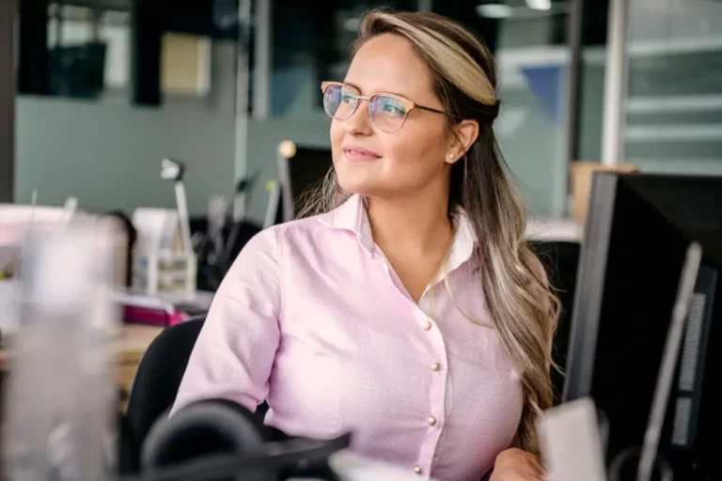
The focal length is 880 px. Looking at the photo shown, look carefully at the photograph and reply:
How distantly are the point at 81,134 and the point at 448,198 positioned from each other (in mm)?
3313

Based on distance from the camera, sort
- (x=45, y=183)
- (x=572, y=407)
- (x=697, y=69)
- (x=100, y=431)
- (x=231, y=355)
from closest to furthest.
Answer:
(x=100, y=431) < (x=572, y=407) < (x=231, y=355) < (x=45, y=183) < (x=697, y=69)

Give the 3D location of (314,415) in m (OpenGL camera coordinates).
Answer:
(-0.07, -0.26, -1.33)

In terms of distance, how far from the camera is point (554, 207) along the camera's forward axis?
18.7ft

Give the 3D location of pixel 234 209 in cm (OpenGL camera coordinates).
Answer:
(-78, 20, -548)

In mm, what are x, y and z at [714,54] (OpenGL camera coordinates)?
(2083, 1101, -5215)

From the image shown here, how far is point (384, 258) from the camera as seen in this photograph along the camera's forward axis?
1.44 metres

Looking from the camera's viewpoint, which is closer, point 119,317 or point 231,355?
point 119,317

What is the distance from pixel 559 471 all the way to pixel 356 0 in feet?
18.3

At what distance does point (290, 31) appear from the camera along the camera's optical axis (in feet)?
18.8

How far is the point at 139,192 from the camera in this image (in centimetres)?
483

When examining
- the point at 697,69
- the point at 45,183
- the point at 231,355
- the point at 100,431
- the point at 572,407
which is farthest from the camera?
the point at 697,69

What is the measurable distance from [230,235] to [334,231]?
2.41 meters

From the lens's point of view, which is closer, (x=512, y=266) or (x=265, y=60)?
(x=512, y=266)

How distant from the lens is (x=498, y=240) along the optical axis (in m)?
1.57

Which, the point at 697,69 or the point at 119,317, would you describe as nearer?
the point at 119,317

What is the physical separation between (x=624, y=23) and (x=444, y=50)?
4366mm

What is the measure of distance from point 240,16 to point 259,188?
107 cm

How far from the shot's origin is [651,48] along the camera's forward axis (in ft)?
17.9

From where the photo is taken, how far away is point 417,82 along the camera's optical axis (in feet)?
4.82

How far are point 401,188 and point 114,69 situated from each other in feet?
11.7

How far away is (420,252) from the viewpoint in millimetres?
1531

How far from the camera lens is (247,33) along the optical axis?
555 centimetres
